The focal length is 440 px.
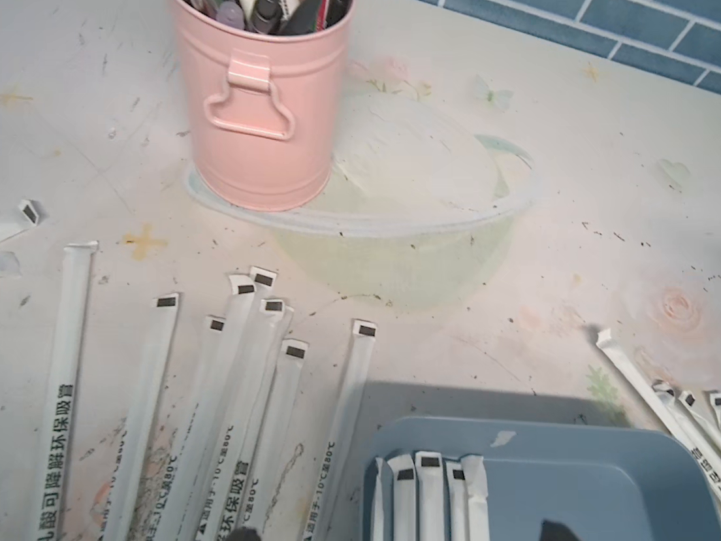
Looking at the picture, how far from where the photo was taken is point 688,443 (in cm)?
25.7

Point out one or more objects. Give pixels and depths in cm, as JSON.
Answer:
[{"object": "blue storage box", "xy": [618, 514], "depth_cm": 23.6}, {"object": "loose straws", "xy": [219, 404], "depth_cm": 23.0}]

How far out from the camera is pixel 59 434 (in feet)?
0.695

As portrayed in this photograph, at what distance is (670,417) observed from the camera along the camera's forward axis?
26.3cm

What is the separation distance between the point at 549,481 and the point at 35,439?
0.261 m

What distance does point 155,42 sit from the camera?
1.166 ft

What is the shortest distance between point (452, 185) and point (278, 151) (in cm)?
14.5

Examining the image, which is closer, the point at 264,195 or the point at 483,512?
the point at 483,512

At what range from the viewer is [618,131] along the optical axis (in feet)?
1.394

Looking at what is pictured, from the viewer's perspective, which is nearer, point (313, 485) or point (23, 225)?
point (313, 485)

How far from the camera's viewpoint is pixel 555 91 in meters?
0.436

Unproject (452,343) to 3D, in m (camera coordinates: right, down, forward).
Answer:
(0.060, 0.044, 0.274)

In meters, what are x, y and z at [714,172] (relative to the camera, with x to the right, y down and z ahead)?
(0.366, -0.094, 0.426)

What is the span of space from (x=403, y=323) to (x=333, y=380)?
0.056m

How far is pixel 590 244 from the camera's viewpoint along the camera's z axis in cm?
33.9

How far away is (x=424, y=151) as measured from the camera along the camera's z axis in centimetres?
35.4

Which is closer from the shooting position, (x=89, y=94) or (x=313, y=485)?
(x=313, y=485)

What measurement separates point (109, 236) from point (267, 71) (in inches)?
5.27
